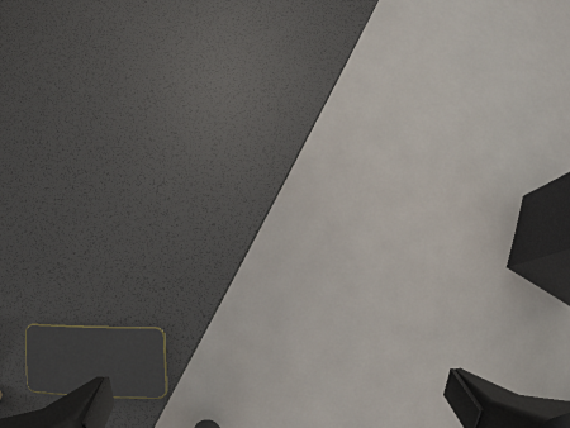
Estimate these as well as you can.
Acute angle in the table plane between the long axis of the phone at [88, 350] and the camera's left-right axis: 4°
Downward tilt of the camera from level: 72°
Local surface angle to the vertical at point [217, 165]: 90°
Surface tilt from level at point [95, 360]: 0°
